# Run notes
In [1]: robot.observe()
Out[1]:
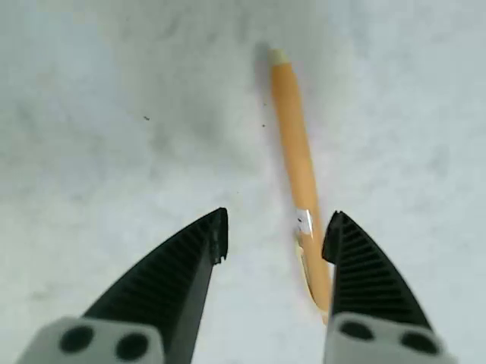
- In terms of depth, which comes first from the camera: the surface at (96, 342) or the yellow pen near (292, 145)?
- the surface at (96, 342)
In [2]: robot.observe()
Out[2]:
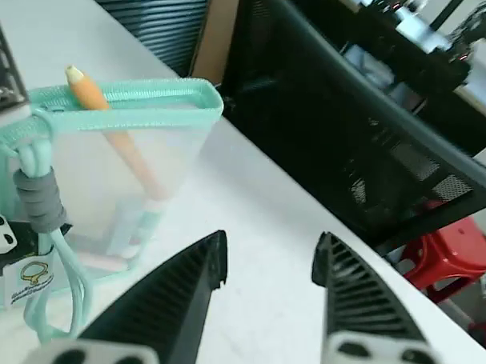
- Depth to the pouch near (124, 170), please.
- 0.212 m
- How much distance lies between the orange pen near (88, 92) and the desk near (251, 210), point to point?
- 0.331 m
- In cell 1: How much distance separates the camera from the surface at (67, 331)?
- 0.074 m
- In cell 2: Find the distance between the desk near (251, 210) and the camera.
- 0.473 m
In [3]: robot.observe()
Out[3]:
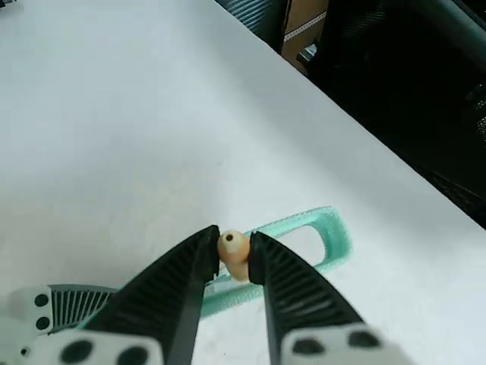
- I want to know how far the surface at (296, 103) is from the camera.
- 0.461 m
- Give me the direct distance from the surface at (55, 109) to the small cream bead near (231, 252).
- 0.361 m
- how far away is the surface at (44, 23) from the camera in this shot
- 0.447 m
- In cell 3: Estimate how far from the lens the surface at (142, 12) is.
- 0.485 m
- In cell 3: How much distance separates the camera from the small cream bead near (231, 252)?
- 0.130 m
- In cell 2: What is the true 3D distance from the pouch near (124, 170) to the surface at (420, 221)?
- 0.450 m
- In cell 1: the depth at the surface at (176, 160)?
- 0.161 m
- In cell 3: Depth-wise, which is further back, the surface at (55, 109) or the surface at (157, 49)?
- the surface at (157, 49)
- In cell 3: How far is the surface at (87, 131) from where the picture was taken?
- 0.392 m
